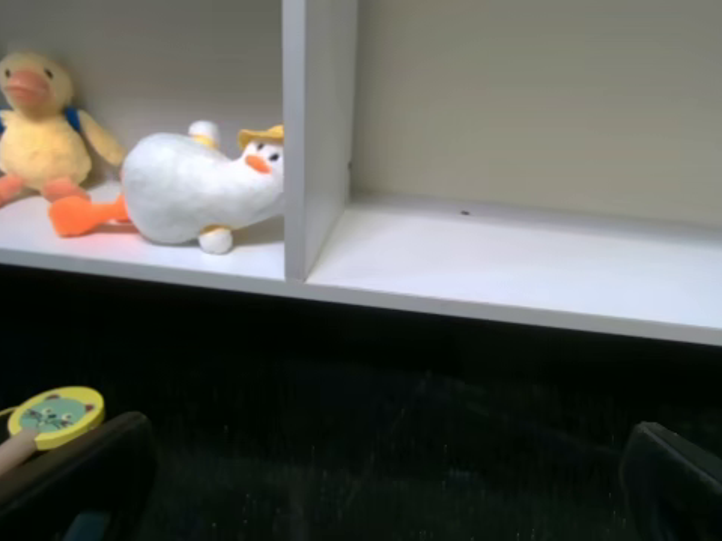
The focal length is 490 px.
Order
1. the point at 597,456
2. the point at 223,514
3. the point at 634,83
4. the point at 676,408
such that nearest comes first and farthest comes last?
the point at 223,514
the point at 597,456
the point at 676,408
the point at 634,83

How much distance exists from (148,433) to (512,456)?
27.3 centimetres

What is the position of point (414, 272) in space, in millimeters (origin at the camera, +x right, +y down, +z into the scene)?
(37, 2, 335)

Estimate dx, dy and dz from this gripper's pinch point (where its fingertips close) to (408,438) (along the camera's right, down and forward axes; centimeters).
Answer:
(2.6, 8.1, 22.8)

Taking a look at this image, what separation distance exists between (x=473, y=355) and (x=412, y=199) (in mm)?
154

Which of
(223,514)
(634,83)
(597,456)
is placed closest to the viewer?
(223,514)

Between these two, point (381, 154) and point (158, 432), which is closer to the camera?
point (158, 432)

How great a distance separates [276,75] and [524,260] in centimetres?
25.1

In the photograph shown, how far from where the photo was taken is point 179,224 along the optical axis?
1.108 feet

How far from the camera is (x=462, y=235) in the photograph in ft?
1.305

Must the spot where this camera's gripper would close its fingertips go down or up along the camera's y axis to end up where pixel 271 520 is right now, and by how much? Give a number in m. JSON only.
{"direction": "down", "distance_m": 0.107}

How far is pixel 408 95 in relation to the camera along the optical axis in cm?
42.4

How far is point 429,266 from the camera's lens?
0.343 metres

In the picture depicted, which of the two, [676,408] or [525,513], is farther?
[676,408]

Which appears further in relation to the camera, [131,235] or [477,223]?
[477,223]

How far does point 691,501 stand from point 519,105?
1.291 ft

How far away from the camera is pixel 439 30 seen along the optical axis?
0.399m

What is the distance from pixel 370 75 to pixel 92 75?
0.786 ft

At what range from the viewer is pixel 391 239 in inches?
15.04

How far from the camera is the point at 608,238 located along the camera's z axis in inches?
15.95

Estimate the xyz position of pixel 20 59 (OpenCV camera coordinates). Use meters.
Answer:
(-0.262, -0.163, 0.395)

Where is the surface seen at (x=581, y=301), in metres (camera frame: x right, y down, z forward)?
(0.143, 0.020, 0.310)

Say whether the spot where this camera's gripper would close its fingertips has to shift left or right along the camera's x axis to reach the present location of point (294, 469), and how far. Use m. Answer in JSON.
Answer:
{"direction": "left", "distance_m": 0.047}

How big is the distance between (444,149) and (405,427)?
24.4 centimetres

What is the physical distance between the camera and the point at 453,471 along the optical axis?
0.303 meters

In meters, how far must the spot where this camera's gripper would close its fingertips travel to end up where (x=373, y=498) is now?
0.213

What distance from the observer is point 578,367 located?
39.3cm
